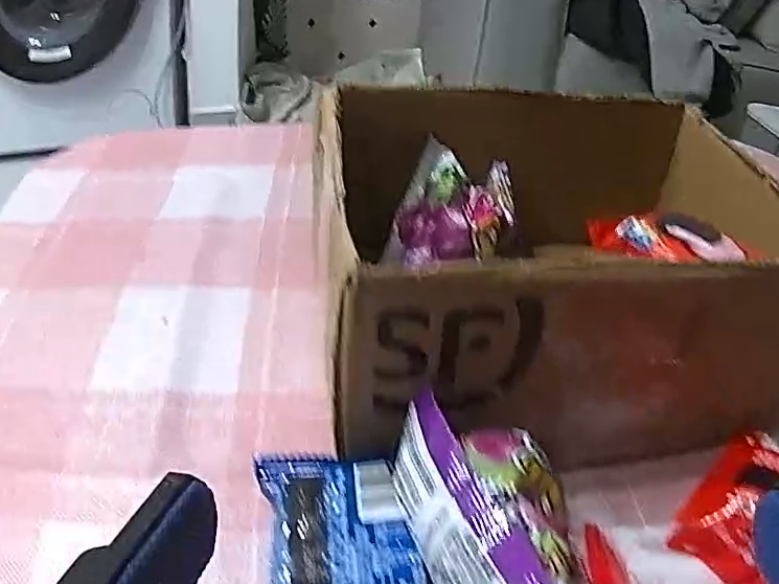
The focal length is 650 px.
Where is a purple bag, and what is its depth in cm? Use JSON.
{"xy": [448, 214], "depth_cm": 36.1}
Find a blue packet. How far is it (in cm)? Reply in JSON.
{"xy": [346, 567], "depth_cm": 24.1}
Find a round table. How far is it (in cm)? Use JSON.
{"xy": [106, 266], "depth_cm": 43.3}
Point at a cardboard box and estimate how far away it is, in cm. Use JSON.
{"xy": [586, 360], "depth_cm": 28.6}
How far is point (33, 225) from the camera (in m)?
0.46
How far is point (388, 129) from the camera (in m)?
0.41
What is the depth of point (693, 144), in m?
0.44
